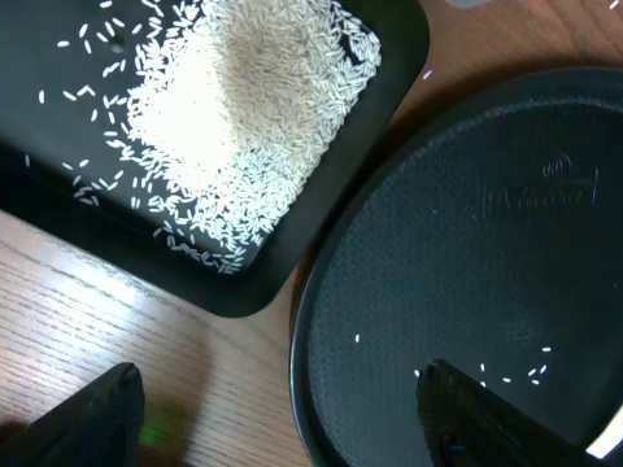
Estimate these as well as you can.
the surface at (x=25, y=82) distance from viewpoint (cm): 20.4
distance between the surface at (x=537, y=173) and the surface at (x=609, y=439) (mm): 244
